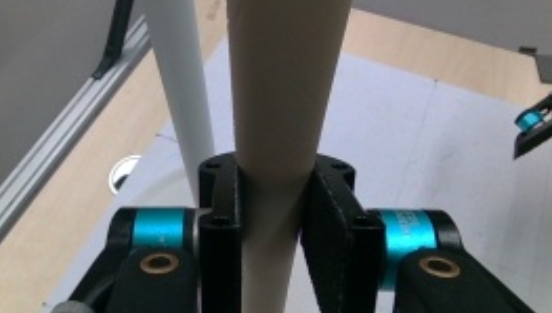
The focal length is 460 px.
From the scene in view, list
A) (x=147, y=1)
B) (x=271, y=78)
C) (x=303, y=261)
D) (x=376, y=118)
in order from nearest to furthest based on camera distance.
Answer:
(x=271, y=78)
(x=147, y=1)
(x=303, y=261)
(x=376, y=118)

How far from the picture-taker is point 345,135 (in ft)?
1.61

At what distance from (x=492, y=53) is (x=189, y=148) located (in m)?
0.48

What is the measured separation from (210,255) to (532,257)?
43.4cm

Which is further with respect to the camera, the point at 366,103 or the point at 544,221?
the point at 366,103

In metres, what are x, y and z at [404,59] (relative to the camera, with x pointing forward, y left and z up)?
(0.572, -0.152, 0.116)

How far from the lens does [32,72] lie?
133.6 cm

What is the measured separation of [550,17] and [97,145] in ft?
5.18

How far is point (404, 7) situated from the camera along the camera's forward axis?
156.7cm

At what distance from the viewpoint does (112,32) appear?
1.32 m

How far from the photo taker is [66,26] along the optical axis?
1.45 metres

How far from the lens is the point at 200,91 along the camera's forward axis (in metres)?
0.20

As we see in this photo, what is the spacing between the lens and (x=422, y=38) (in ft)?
1.95

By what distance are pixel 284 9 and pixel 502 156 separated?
0.48 meters

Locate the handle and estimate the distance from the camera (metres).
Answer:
(286,76), 0.077 metres

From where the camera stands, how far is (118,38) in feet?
4.36

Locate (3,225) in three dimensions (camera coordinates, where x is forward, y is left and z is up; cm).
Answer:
(107.8, 68.9, -17.5)
